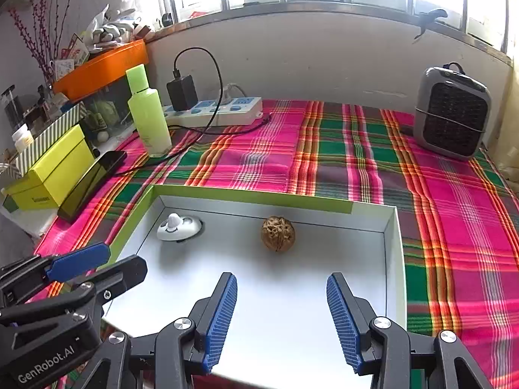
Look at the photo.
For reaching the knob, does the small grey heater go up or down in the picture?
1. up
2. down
2
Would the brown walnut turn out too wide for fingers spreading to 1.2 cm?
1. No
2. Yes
2
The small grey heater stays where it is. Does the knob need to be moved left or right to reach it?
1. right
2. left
1
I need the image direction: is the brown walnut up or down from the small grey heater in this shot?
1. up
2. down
2
